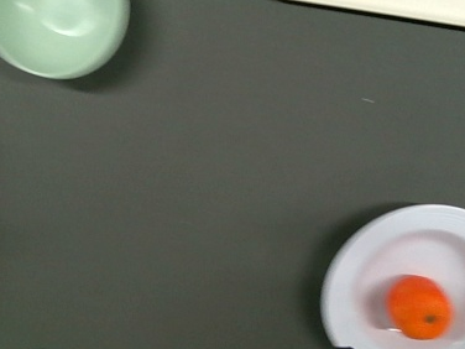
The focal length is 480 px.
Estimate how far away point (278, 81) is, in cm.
50.2
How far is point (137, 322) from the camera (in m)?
0.576
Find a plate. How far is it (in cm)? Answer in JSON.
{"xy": [444, 243], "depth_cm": 53.9}
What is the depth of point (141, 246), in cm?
55.0
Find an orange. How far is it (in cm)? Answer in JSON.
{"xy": [419, 307], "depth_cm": 51.6}
